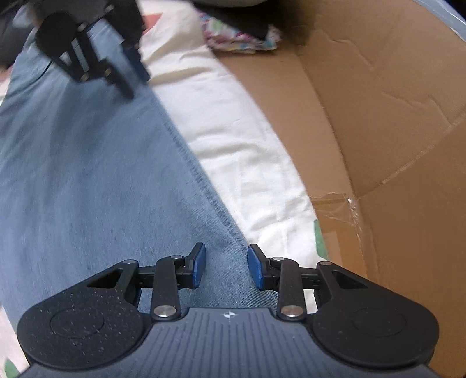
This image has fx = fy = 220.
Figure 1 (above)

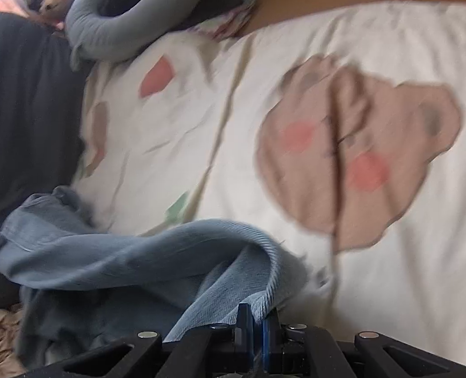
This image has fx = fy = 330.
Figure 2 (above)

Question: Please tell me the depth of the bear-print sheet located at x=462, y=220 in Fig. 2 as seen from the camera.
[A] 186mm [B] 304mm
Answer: [A] 186mm

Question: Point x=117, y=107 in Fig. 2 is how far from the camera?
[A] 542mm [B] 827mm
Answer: [A] 542mm

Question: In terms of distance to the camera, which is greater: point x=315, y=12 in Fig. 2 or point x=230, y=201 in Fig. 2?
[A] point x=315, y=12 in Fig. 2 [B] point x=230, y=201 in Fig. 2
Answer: [A] point x=315, y=12 in Fig. 2

